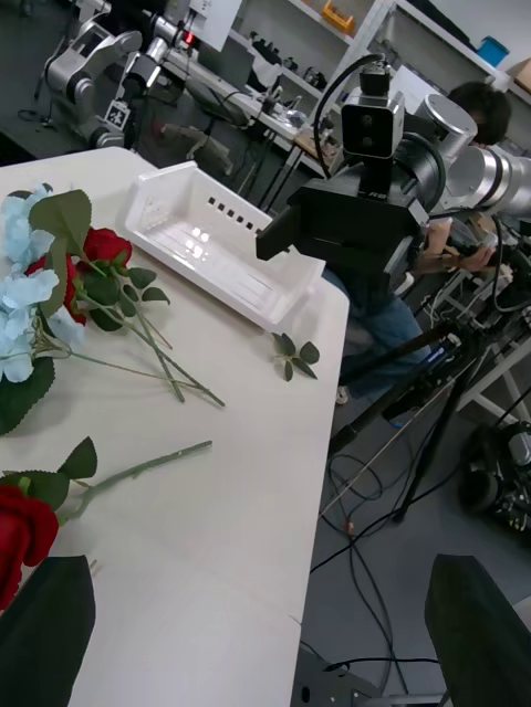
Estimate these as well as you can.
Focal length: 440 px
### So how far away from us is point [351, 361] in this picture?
70.7 in.

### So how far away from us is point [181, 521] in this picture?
18.3 in.

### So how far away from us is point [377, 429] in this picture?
86.2 in.

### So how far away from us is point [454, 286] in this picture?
162.6 in.

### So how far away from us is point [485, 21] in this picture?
177.6 in.

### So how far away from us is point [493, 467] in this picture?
85.2 in.

